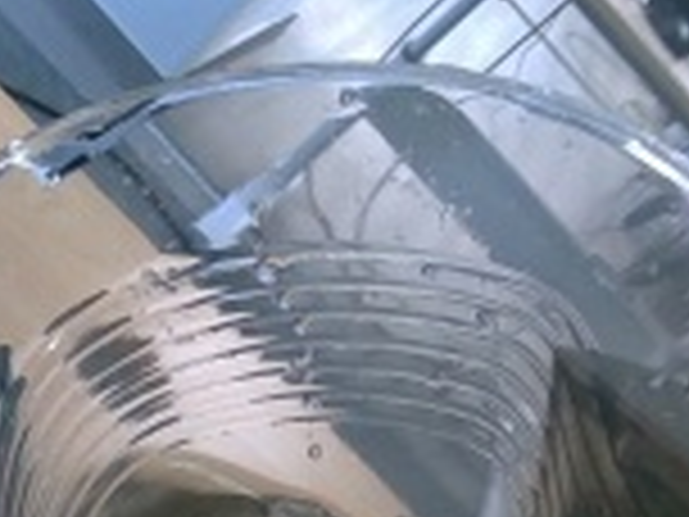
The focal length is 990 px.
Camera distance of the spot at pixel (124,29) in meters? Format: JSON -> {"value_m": 1.86}
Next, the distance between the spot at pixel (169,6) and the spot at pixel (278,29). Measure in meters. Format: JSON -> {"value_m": 0.64}
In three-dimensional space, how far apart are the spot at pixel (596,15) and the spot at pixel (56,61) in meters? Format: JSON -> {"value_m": 0.92}
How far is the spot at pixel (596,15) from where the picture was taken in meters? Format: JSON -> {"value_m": 1.45}
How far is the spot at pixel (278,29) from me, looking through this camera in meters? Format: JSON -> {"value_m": 2.43}
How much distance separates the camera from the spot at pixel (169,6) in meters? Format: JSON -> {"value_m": 1.82}
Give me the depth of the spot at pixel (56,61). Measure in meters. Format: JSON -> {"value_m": 1.78}
